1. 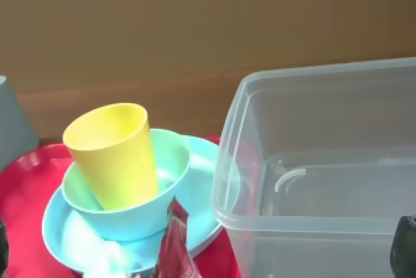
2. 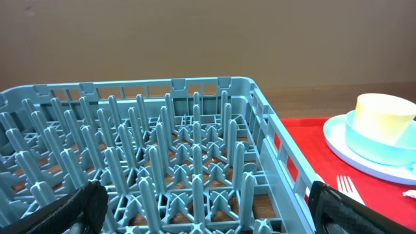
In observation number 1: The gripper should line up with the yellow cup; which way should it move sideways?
Left.
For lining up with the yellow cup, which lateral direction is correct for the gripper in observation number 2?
Right.
